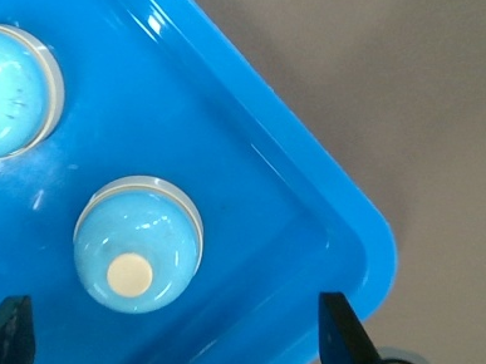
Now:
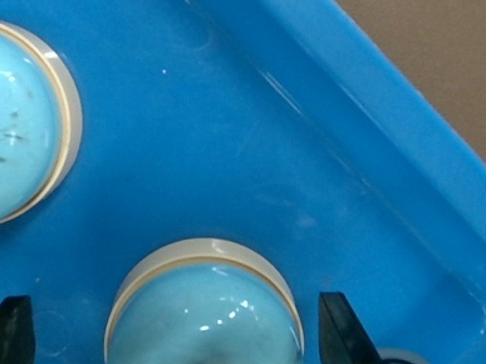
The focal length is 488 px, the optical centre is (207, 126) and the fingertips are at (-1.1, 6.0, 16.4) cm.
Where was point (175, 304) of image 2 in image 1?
[119, 212]
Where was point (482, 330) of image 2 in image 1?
[325, 244]
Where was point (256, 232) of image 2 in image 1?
[182, 176]
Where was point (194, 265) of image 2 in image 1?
[137, 191]
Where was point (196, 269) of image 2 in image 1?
[138, 193]
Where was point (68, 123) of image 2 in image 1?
[54, 95]
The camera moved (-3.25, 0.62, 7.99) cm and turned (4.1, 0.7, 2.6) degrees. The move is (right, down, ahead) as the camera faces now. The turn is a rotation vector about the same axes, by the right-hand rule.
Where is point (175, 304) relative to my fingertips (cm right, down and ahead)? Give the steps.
Same point in image 1: (119, 212)
Lens distortion: small
With the camera's turn undone = (119, 212) rotated by (-4.1, -0.7, -2.6) degrees = (116, 253)
Shift in x = 116 - 175 = -59 px
Pixels from centre = 116 - 207 = -91 px
Depth = (focal length · move right - pixels from centre · move ahead) / shift = (488 · (-3.25) - (-91) · 7.99) / (-59) = (-1586 - (-727.09)) / (-59) = -858.91 / (-59) = 14.6 cm
Right of the camera = (x - centre x) · depth / focal length = (175 - 207) · 14.6 / 488 = -1.0 cm
Down from the camera = (y - centre y) · depth / focal length = (304 - 126) · 14.6 / 488 = 5.3 cm
From the fingertips = (right, down, depth) - fingertips = (-1.0, 5.3, 14.6) - (-1.1, 6.0, 16.4) = (0.1, -0.7, -1.8) cm
Between the fingers? yes
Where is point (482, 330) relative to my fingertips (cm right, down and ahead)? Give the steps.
Same point in image 1: (325, 244)
Lens distortion: small
With the camera's turn undone = (325, 244) rotated by (-4.1, -0.7, -2.6) degrees = (327, 276)
Shift in x = 327 - 482 = -155 px
Pixels from centre = 327 - 207 = 120 px
Depth = (focal length · move right - pixels from centre · move ahead) / shift = (488 · (-3.25) - 120 · 7.99) / (-155) = (-1586 - 958.8) / (-155) = -2544.8 / (-155) = 16.4 cm
Right of the camera = (x - centre x) · depth / focal length = (482 - 207) · 16.4 / 488 = 9.2 cm
Down from the camera = (y - centre y) · depth / focal length = (330 - 126) · 16.4 / 488 = 6.9 cm
From the fingertips = (right, down, depth) - fingertips = (9.2, 6.9, 16.4) - (-1.1, 6.0, 16.4) = (10.3, 0.9, 0.0) cm
Between the fingers? no
